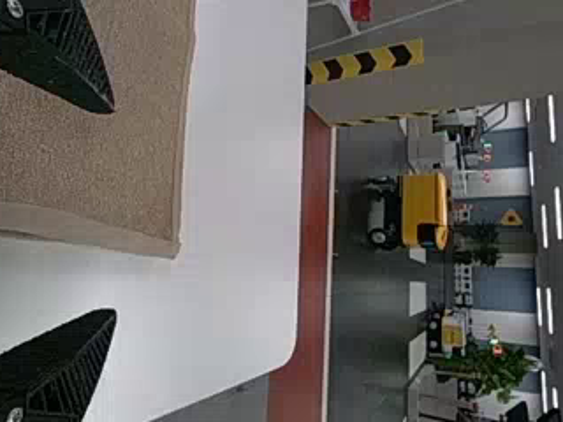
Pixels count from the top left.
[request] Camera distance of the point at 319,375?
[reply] Maybe 9.4 ft.
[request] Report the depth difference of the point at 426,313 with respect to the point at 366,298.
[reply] by 12.6 ft
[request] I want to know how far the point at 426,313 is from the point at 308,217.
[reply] It's about 20.2 ft.
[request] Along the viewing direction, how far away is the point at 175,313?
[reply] Maybe 1.1 ft.
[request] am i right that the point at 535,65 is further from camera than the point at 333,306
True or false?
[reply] false
